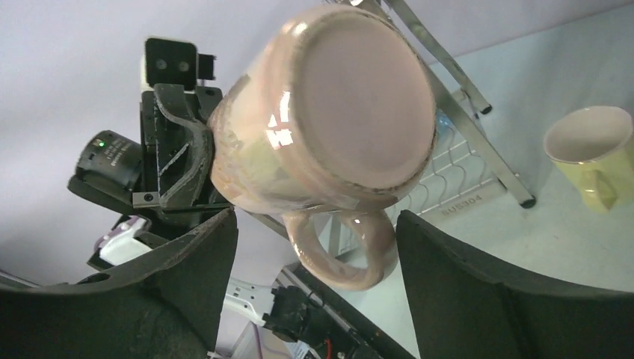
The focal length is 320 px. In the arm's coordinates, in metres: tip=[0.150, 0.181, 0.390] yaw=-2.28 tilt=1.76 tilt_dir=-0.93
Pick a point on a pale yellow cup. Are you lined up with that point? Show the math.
Pale yellow cup: pixel (588, 142)
Where the gripper would land if lowered straight down: (316, 216)
Error right in the image ≈ 0.163 m
Error up in the image ≈ 0.231 m
Image right, in the arm's axes = (cos(yaw), sin(yaw)) = (cos(-2.28), sin(-2.28)) = (-0.651, -0.759)
Image up, in the arm's axes = (-sin(yaw), cos(yaw)) = (0.759, -0.651)
Move = error right · image right + error up · image up = 0.163 · (-0.651, -0.759) + 0.231 · (0.759, -0.651) = (0.069, -0.274) m
Target = tip + move = (0.150, 0.181) + (0.069, -0.274) = (0.219, -0.093) m
Distance to move = √(0.069² + (-0.274)²) = 0.283 m
Lined up (within 0.02 m)? 0.283 ≥ 0.02, so no
